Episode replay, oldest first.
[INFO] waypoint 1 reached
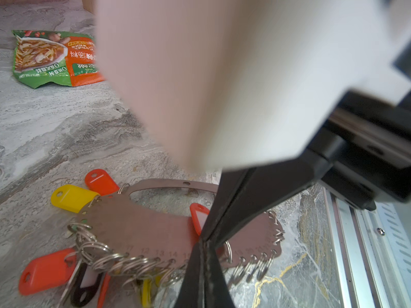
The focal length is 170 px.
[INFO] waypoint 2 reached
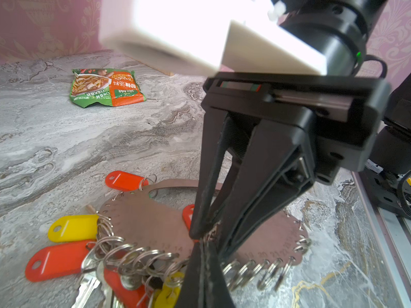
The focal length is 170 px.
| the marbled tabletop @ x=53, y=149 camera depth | 21.8 centimetres |
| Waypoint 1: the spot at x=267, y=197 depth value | 8.1 centimetres |
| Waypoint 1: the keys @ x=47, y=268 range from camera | 12.4 centimetres |
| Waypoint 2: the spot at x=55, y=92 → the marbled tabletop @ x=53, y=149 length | 16.2 centimetres |
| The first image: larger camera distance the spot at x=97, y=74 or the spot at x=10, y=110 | the spot at x=97, y=74 |
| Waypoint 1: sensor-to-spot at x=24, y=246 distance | 14.4 centimetres |
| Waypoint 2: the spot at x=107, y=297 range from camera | 12.7 centimetres |
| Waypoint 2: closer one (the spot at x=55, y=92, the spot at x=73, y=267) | the spot at x=73, y=267 |
